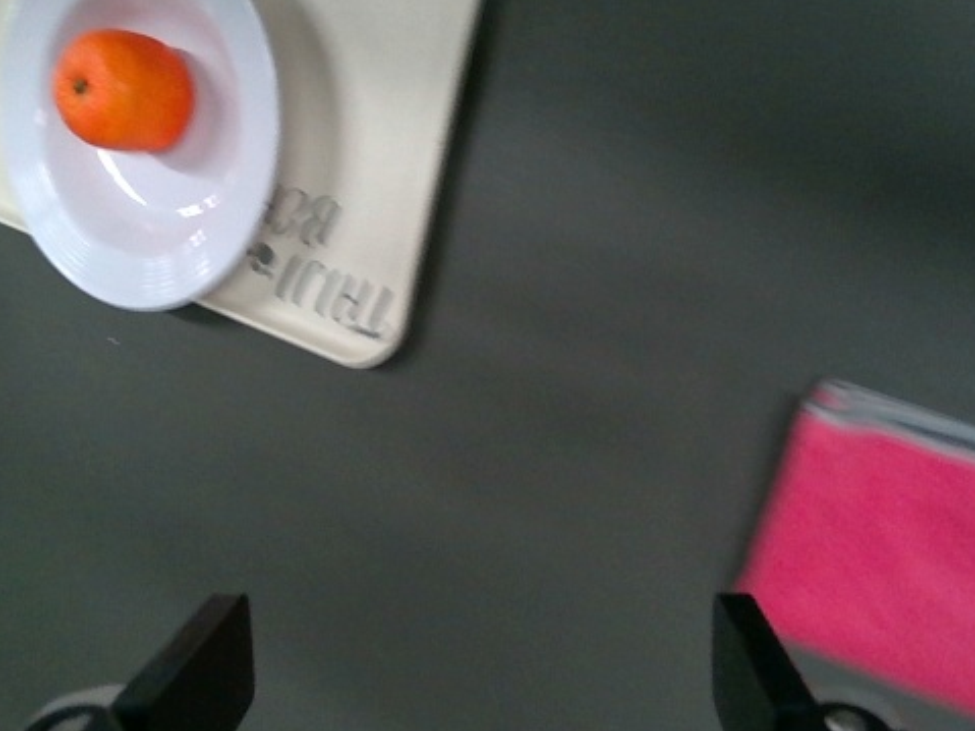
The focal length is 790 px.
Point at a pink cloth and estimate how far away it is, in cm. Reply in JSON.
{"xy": [923, 538], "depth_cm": 33.7}
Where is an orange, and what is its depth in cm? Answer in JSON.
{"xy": [121, 86], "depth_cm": 43.0}
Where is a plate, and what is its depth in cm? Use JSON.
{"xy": [143, 229], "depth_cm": 48.6}
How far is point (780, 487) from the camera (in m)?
0.36
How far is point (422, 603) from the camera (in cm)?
46.6
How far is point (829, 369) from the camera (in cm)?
35.9
